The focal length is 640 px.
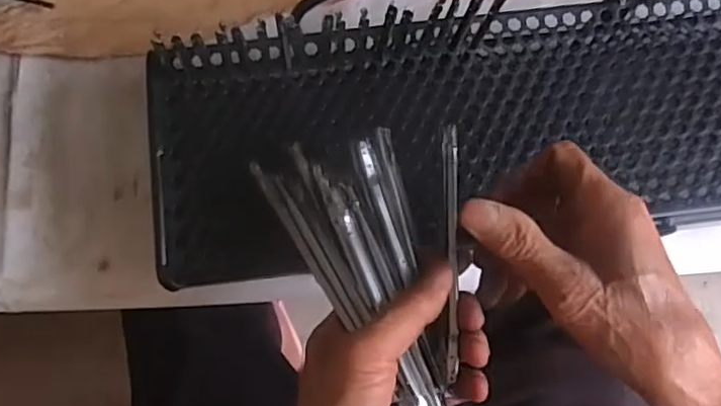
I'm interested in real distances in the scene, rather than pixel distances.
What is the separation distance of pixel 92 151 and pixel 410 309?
296 mm

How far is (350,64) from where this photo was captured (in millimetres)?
408

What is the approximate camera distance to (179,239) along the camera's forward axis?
0.38 m

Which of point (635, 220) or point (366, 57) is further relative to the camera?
point (366, 57)

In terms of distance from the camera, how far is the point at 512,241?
29.7 cm

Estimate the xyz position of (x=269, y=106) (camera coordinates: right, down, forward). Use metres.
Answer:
(-0.056, -0.059, 0.397)

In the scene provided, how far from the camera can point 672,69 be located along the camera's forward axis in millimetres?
495

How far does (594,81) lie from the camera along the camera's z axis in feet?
1.63

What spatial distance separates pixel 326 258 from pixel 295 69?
136mm

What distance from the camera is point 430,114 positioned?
39.2 centimetres

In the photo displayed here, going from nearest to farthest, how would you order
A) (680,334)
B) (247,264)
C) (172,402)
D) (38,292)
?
(680,334)
(247,264)
(38,292)
(172,402)

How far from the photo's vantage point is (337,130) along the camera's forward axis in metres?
0.40

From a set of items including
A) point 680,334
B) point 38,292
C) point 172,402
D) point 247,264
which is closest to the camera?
point 680,334

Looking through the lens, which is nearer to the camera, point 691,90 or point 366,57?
point 366,57

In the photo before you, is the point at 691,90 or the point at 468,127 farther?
the point at 691,90

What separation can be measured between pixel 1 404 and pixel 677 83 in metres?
1.15

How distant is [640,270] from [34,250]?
0.40 m

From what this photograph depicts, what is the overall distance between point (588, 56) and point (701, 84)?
0.09 m

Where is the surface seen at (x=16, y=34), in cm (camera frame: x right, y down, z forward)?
(-26.2, -12.8, 49.2)

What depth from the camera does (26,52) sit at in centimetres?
49.1

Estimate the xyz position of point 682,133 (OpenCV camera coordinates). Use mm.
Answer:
(245, -53, 487)

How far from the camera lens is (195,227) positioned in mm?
385

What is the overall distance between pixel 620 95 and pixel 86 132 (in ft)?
1.33
